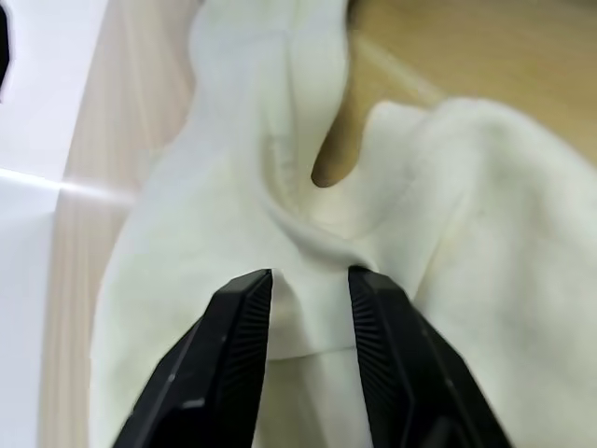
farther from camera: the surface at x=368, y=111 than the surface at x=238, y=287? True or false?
True.

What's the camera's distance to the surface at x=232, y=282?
8.4 cm.

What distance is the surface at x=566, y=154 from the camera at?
7.6 cm.

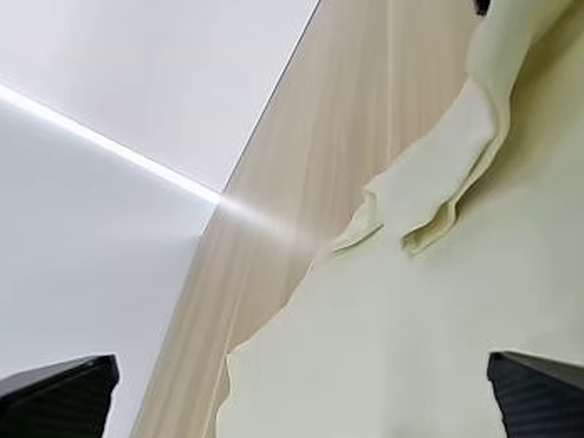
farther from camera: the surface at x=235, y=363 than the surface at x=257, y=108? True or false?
False.

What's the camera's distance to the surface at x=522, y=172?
19.2 cm.

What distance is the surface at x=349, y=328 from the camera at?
26.0 cm.

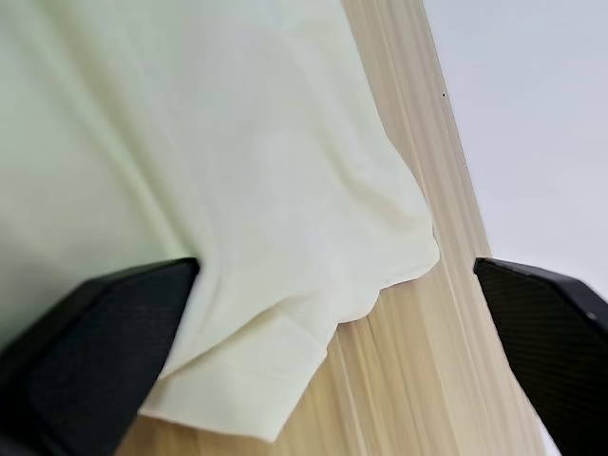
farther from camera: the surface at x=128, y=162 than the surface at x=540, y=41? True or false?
False.

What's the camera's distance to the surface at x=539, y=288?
6.5 cm.

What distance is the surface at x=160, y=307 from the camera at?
7.6 cm.

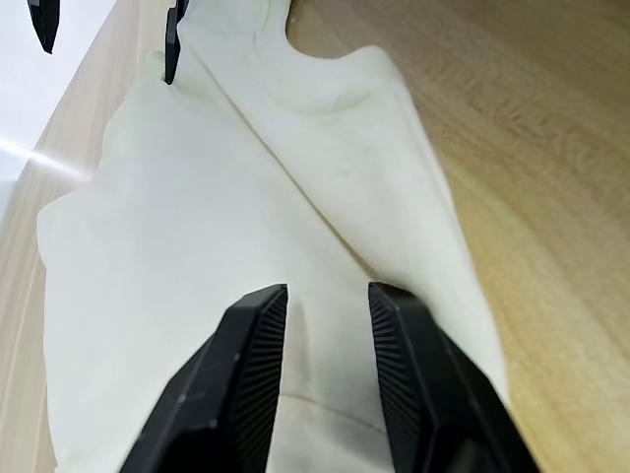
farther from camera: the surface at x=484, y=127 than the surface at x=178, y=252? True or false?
False.

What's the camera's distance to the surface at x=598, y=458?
6.8 cm.

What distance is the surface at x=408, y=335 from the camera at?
6.5 cm.

